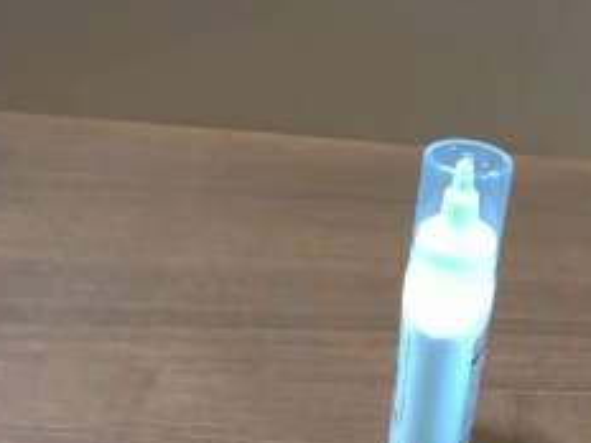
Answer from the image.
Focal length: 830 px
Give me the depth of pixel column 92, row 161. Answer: Roughly 0.585 m
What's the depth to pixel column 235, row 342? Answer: Roughly 0.409 m
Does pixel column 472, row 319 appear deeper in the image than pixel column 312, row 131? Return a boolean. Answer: False
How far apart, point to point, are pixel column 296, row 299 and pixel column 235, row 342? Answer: Roughly 0.049 m
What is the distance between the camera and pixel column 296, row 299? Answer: Roughly 0.443 m
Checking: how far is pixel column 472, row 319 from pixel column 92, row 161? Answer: Roughly 0.380 m
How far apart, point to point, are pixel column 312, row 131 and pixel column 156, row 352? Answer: Roughly 0.279 m
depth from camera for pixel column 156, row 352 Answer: Roughly 0.402 m
